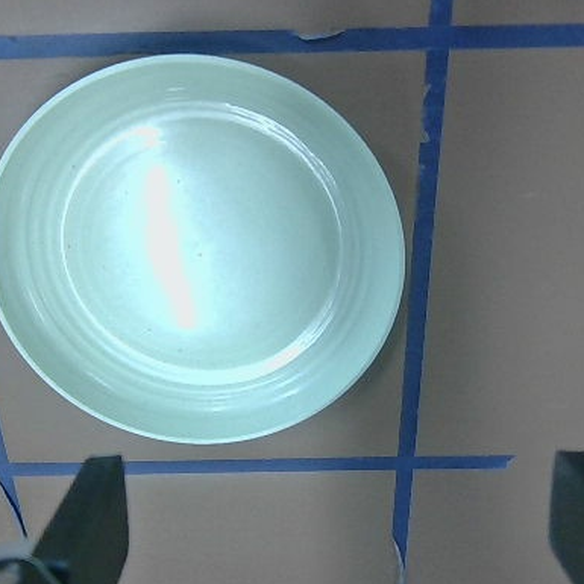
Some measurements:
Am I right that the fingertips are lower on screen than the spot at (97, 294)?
Yes.
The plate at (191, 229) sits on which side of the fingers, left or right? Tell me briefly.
Aligning the TCP with the plate at (191, 229) requires a shift to the left.
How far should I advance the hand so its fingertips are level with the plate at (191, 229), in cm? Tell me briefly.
The axial distance from the jaws to the plate at (191, 229) is 19 centimeters.
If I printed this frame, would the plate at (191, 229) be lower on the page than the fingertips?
No.
